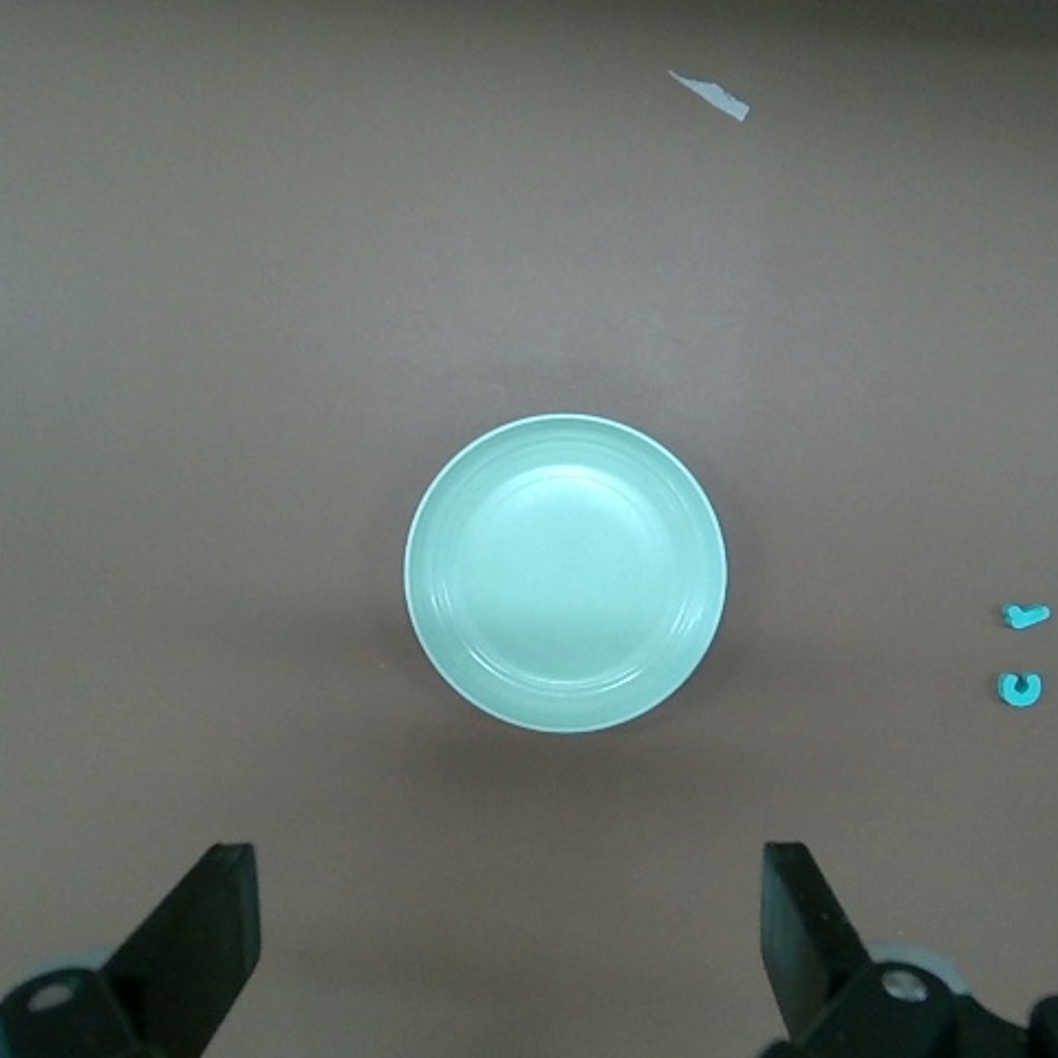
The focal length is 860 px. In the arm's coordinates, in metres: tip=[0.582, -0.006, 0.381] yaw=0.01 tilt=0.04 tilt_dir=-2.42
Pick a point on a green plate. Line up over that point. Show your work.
Green plate: pixel (567, 556)
Spot straight below the gripper: (568, 569)
Gap right in the image ≈ 0.000 m
Gap up in the image ≈ 0.008 m
Image right, in the arm's axes = (cos(yaw), sin(yaw)) = (cos(0.01), sin(0.01)) = (1.000, 0.010)
Image up, in the arm's axes = (-sin(yaw), cos(yaw)) = (-0.010, 1.000)
Move = gap right × image right + gap up × image up = 0.000 × (1.000, 0.010) + 0.008 × (-0.010, 1.000) = (0.000, 0.008) m
New position = tip + move = (0.582, -0.006) + (0.000, 0.008) = (0.582, 0.002) m
Distance to move = √(0.000² + 0.008²) = 0.008 m
Lined up before the move (within 0.02 m)? 0.008 < 0.02, so yes
